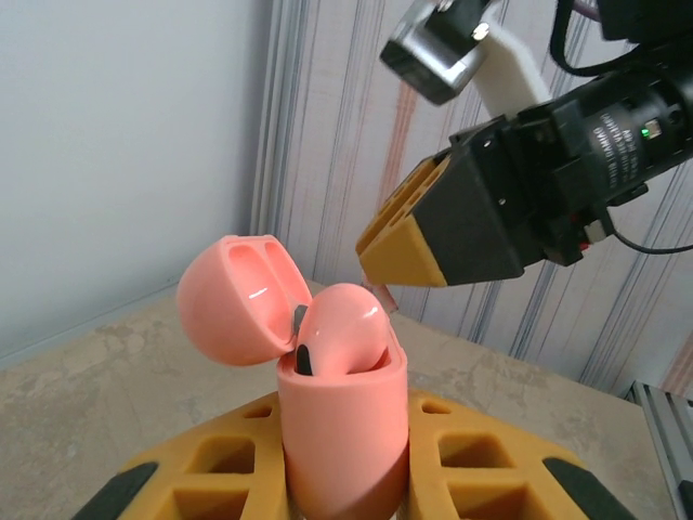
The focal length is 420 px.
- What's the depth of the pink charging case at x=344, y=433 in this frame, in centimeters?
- 6.0 centimeters
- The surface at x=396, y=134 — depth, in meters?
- 0.735 meters
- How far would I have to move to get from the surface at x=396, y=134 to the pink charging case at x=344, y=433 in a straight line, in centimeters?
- 72.2 centimeters
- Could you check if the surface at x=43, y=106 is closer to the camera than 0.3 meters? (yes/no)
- No
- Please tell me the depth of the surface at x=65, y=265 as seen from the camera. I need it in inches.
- 23.7 inches
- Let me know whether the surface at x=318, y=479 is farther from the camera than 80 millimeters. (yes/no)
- No
